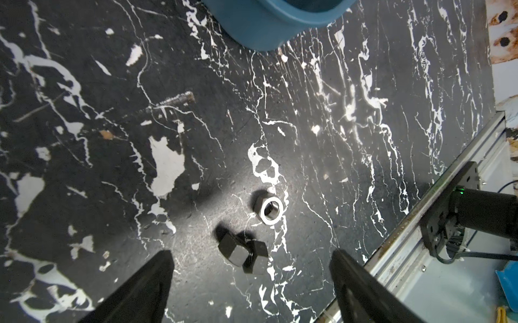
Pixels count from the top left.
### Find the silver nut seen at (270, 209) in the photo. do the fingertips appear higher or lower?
lower

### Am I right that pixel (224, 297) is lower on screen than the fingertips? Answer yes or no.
yes

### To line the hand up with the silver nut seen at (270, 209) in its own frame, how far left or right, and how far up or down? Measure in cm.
1.6 centimeters right and 3.1 centimeters down

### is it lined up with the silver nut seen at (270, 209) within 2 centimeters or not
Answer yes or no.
no

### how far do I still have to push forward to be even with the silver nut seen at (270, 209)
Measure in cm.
7.0 centimeters

